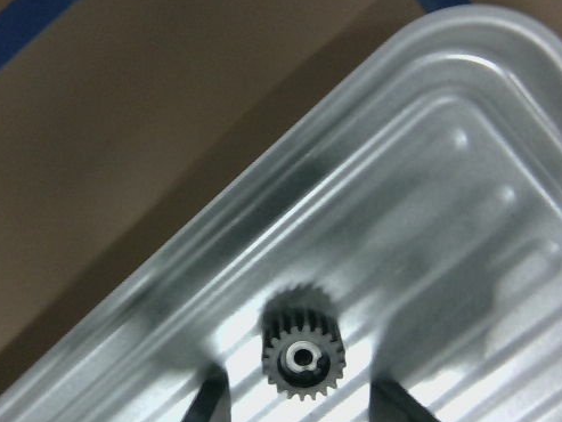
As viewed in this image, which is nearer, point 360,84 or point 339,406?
point 360,84

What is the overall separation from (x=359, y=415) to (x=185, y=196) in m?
0.078

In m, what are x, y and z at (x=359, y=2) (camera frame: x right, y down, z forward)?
(0.019, -0.051, 0.131)

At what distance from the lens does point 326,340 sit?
133mm

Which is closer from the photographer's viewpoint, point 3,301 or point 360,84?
point 360,84

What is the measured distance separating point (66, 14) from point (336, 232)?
3.44 inches

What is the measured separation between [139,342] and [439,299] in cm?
8.2

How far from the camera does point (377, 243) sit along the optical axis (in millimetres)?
140

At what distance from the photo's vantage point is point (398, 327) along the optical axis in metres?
0.145

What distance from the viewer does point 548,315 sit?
0.145 m

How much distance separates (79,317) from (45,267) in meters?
0.017

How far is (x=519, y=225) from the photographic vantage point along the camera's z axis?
0.459 feet

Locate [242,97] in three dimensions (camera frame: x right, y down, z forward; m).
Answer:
(-0.010, -0.029, 0.134)

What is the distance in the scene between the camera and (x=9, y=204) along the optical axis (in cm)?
13.8

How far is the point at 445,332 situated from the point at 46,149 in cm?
11.7

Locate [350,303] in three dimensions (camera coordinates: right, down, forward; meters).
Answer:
(0.019, 0.025, 0.143)

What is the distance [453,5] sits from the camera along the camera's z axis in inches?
5.17

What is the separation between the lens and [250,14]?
0.429 feet

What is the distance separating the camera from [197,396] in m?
0.142

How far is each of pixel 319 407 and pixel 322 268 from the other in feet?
0.133
